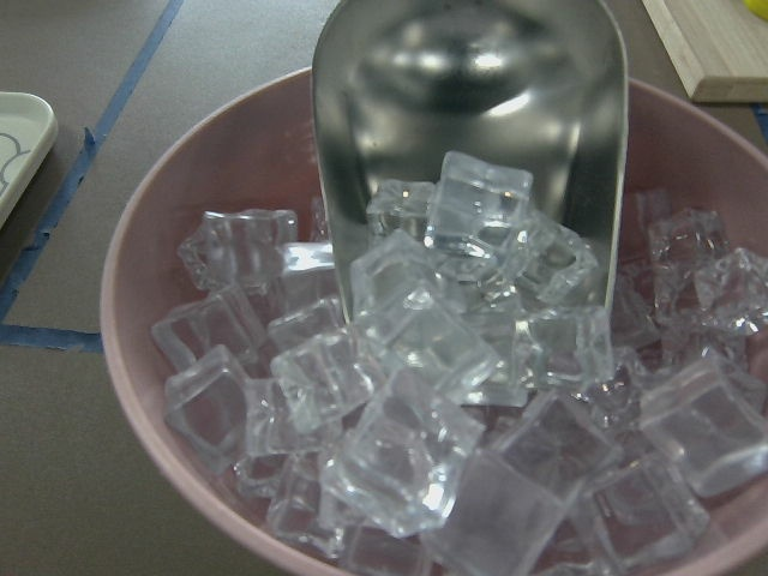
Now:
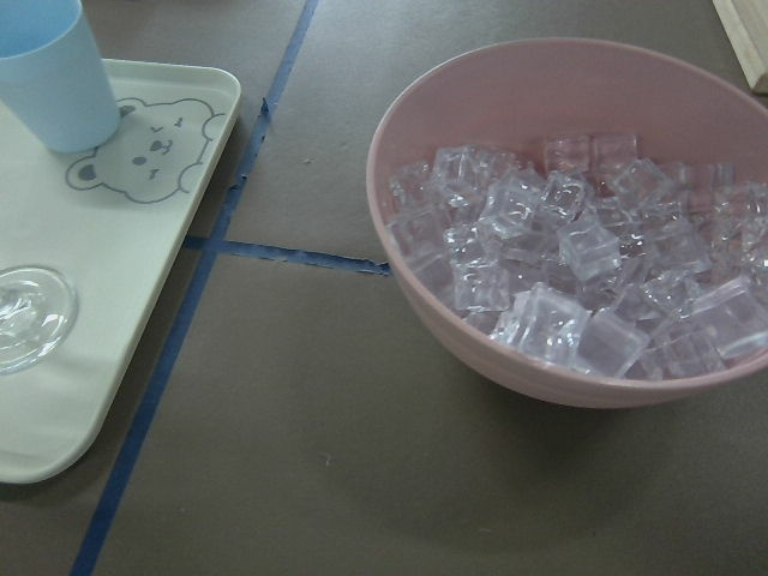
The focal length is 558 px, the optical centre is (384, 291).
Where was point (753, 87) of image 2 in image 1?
[691, 95]
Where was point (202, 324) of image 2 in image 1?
out of view
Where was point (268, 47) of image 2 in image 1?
[106, 65]
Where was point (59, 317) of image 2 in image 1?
out of view
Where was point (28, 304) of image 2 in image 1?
out of view
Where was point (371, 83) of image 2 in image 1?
hidden
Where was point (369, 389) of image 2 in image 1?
[172, 543]
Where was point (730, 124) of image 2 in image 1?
[655, 149]
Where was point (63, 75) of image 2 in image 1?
out of view
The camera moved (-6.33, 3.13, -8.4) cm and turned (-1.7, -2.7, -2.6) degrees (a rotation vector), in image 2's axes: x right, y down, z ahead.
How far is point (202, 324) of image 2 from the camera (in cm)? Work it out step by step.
Match in image 1: out of view, so can't triangulate
Estimated depth ≈ 31.6 cm
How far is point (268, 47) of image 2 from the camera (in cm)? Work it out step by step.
Match in image 1: (106, 65)
Lens distortion: small
Corrected for the turn = (106, 65) rotated by (1.7, 2.7, 2.6) degrees = (146, 39)
Disparity in x = 146 - 268 = -122 px
Pixels from centre = 146 - 384 = -238 px
Depth = (focal length × move right - pixels from centre × move ahead) / disparity = (558 × (-6.33) - (-238) × (-8.4)) / (-122) = (-3532.14 - 1999.2) / (-122) = -5531.34 / (-122) = 45.3 cm
